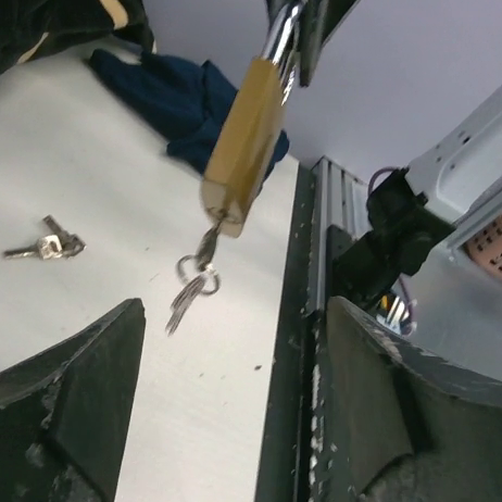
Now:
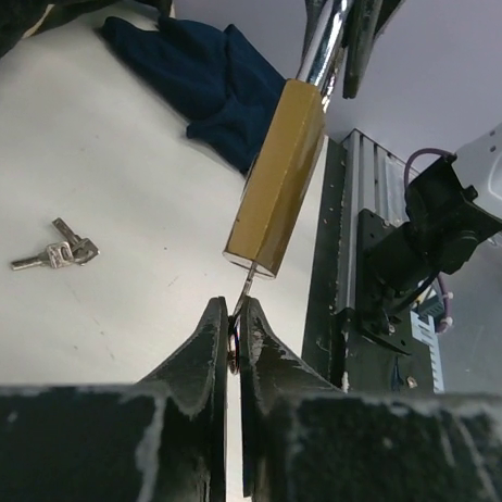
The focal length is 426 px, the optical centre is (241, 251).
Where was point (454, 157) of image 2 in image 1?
[407, 169]
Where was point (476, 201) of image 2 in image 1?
[427, 206]
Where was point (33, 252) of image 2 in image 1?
[24, 244]
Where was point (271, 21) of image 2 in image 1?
[244, 58]
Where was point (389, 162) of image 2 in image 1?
[356, 186]
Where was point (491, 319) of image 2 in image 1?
[454, 327]
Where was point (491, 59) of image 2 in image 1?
[440, 93]
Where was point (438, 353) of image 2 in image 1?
hidden
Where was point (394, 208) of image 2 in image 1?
[361, 225]
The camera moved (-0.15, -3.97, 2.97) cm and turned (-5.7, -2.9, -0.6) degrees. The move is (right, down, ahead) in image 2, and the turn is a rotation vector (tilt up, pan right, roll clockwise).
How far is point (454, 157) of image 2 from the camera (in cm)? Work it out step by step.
Match in image 1: (407, 169)
Lens distortion: small
Corrected for the turn = (407, 169) rotated by (5.7, 2.9, 0.6) degrees = (438, 124)
Parallax in y = 124 − 157 = -33 px
Pixels from centre = 124 − 251 = -127 px
Depth = (focal length × move down − pixels from centre × move ahead) ÷ parallax = (426 × (-3.97) − (-127) × 2.97) ÷ (-33) = (-1691.22 − (-377.19)) ÷ (-33) = -1314.03 ÷ (-33) = 39.8 cm
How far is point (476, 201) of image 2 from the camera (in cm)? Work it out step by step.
Match in image 1: (427, 206)
Lens distortion: small
Corrected for the turn = (427, 206) rotated by (5.7, 2.9, 0.6) degrees = (457, 163)
Parallax in y = 163 − 201 = -38 px
Pixels from centre = 163 − 251 = -88 px
Depth = (focal length × move down − pixels from centre × move ahead) ÷ parallax = (426 × (-3.97) − (-88) × 2.97) ÷ (-38) = (-1691.22 − (-261.36)) ÷ (-38) = -1429.86 ÷ (-38) = 37.6 cm
